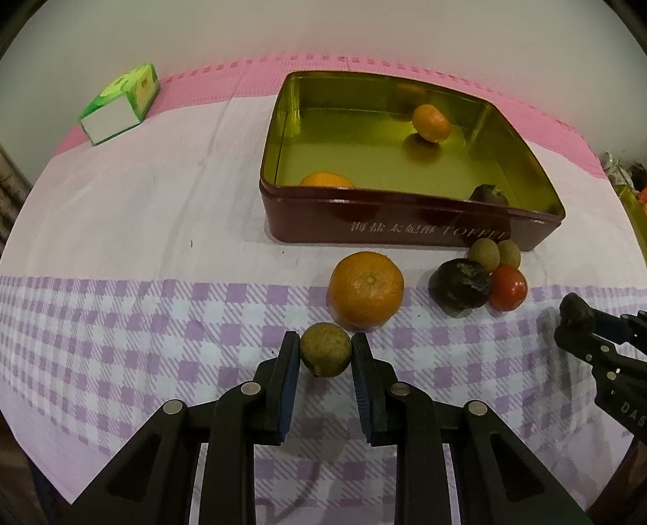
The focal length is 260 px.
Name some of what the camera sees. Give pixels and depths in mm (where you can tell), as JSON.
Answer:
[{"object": "carton", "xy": [120, 104]}, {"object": "tin", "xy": [390, 222], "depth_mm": 151}, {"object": "small green fruit", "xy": [324, 354], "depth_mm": 106}]

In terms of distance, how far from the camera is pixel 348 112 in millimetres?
248

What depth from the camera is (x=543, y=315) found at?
15.1 cm

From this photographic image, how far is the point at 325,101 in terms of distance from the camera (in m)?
0.241

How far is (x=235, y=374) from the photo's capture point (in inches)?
5.20

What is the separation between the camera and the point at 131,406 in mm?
116

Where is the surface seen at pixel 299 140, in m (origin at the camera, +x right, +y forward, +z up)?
(-0.022, 0.223, 0.114)

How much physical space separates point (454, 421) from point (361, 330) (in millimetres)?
88

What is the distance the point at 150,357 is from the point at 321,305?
4.59 inches

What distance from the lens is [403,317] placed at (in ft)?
0.496

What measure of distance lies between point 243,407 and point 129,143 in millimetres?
344

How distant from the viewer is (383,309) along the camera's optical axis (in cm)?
12.9

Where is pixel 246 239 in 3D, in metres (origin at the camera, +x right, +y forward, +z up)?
(-0.052, 0.172, 0.016)

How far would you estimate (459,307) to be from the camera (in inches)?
5.62

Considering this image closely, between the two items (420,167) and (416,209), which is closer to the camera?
(416,209)

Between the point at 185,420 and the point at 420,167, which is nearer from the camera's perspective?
the point at 185,420

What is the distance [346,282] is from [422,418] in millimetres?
80

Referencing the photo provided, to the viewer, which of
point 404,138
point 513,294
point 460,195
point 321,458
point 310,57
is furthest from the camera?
point 310,57
